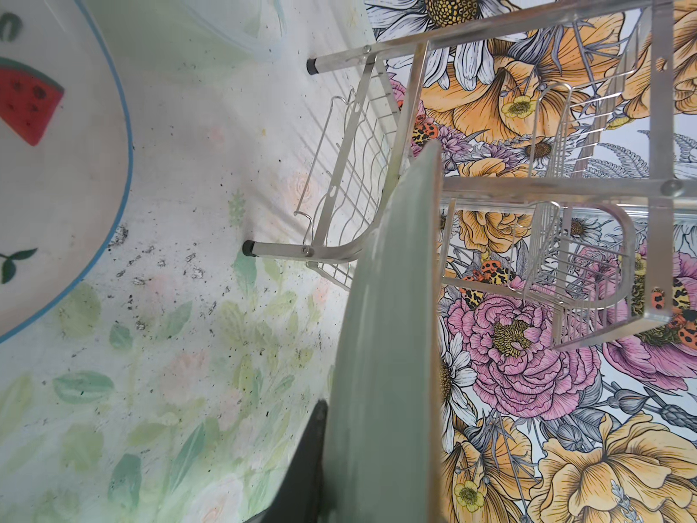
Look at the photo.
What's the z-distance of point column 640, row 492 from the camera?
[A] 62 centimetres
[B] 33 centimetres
A
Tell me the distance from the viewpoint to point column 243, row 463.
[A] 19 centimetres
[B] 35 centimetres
B
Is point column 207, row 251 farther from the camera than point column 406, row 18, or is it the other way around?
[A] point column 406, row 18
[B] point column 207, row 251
A
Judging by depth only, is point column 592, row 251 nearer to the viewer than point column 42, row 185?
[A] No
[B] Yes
A
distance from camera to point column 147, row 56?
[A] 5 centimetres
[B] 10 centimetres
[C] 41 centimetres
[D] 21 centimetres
D
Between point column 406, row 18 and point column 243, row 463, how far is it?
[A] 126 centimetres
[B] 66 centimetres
B
